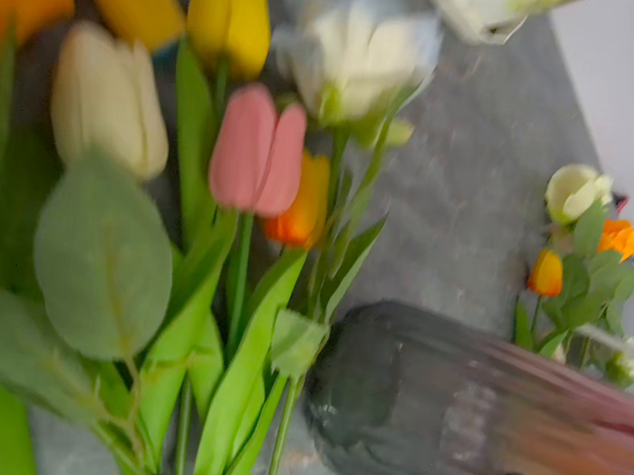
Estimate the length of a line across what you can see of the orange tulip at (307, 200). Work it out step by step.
Real size ≈ 4.3 cm
Edge pixels: (283, 243), (329, 165)
Size in pixels = sqrt((329 - 283)^2 + (243 - 165)^2) = 91 px
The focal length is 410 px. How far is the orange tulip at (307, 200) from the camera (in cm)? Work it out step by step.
Depth = focal length * real size / size in pixels = 410 * 4.3 / 91 = 19.4 cm
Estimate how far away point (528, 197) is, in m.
0.423
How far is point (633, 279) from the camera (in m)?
0.550
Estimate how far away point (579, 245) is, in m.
0.439
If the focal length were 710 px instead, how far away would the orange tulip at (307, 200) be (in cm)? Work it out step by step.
Depth = focal length * real size / size in pixels = 710 * 4.3 / 91 = 33.5 cm
